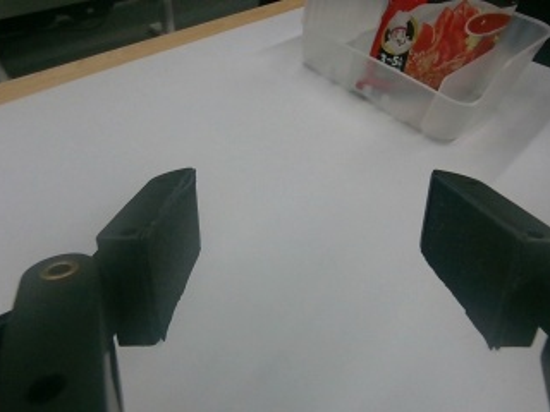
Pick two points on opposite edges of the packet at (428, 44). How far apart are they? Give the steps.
Physical span ≈ 12.0 cm
Endpoints: (373, 44), (494, 44)
Span in pixels = 494 - 373 = 121 px
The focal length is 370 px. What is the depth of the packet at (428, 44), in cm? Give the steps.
Distance from the camera = focal length · physical span / span in pixels = 370 · 12.0 / 121 = 36.7 cm
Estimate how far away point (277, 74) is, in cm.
44.8
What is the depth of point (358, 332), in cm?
24.0
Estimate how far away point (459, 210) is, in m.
0.090
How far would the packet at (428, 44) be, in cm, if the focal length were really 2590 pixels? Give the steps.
Distance from the camera = focal length · physical span / span in pixels = 2590 · 12.0 / 121 = 256.9 cm
